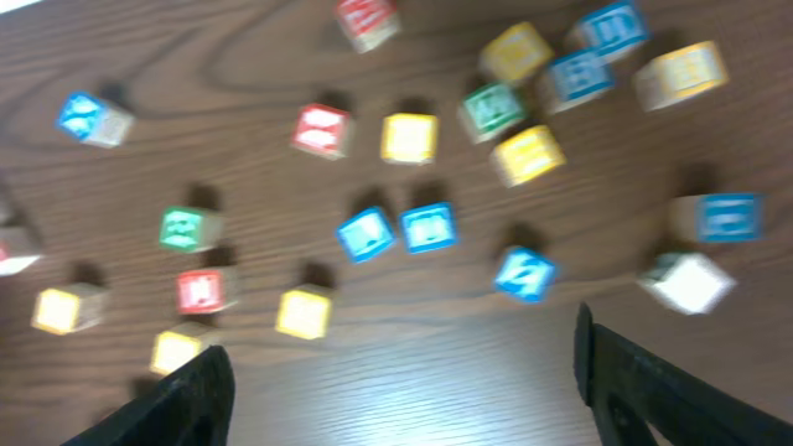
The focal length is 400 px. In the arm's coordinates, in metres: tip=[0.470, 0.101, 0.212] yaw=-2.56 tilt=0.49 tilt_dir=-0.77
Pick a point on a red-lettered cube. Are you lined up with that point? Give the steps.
Red-lettered cube: at (324, 131)
Spot straight below the gripper: (425, 279)
Gap right in the image ≈ -0.072 m
Gap up in the image ≈ 0.109 m
Image right, in the arm's axes = (cos(yaw), sin(yaw)) = (cos(-2.56), sin(-2.56)) = (-0.836, -0.549)
Image up, in the arm's axes = (-sin(yaw), cos(yaw)) = (0.549, -0.836)
Move = gap right × image right + gap up × image up = -0.072 × (-0.836, -0.549) + 0.109 × (0.549, -0.836) = (0.120, -0.052) m
Target = tip + move = (0.470, 0.101) + (0.120, -0.052) = (0.590, 0.049) m
Length of the move = √(0.120² + (-0.052)²) = 0.131 m
Lined up (within 0.02 m)? 0.131 ≥ 0.02, so no
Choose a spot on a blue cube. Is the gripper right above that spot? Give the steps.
Blue cube: at (428, 222)
Spot straight below the gripper: (425, 279)
Gap right in the image ≈ 0.003 m
Gap up in the image ≈ 0.043 m
Image right, in the arm's axes = (cos(yaw), sin(yaw)) = (cos(-2.56), sin(-2.56)) = (-0.836, -0.549)
Image up, in the arm's axes = (-sin(yaw), cos(yaw)) = (0.549, -0.836)
Move = gap right × image right + gap up × image up = 0.003 × (-0.836, -0.549) + 0.043 × (0.549, -0.836) = (0.021, -0.038) m
Target = tip + move = (0.470, 0.101) + (0.021, -0.038) = (0.491, 0.063) m
Length of the move = √(0.021² + (-0.038)²) = 0.043 m
Lined up (within 0.02 m)? 0.043 ≥ 0.02, so no
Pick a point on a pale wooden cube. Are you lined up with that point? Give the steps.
Pale wooden cube: at (70, 305)
Spot straight below the gripper: (425, 279)
Gap right in the image ≈ -0.276 m
Gap up in the image ≈ -0.023 m
Image right, in the arm's axes = (cos(yaw), sin(yaw)) = (cos(-2.56), sin(-2.56)) = (-0.836, -0.549)
Image up, in the arm's axes = (-sin(yaw), cos(yaw)) = (0.549, -0.836)
Move = gap right × image right + gap up × image up = -0.276 × (-0.836, -0.549) + (-0.023) × (0.549, -0.836) = (0.218, 0.171) m
Target = tip + move = (0.470, 0.101) + (0.218, 0.171) = (0.688, 0.272) m
Length of the move = √(0.218² + 0.171²) = 0.277 m
Lined up (within 0.02 m)? 0.277 ≥ 0.02, so no
